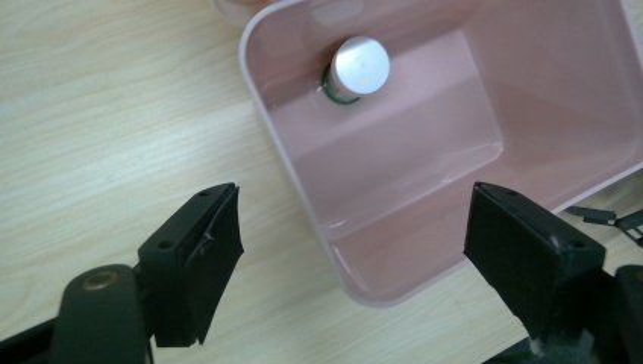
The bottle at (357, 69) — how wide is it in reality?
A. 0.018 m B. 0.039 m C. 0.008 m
B
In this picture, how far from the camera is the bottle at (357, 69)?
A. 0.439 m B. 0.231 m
B
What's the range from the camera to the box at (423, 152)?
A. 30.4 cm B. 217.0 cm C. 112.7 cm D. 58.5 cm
A
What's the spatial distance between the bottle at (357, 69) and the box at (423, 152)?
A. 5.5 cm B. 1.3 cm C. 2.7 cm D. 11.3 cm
D
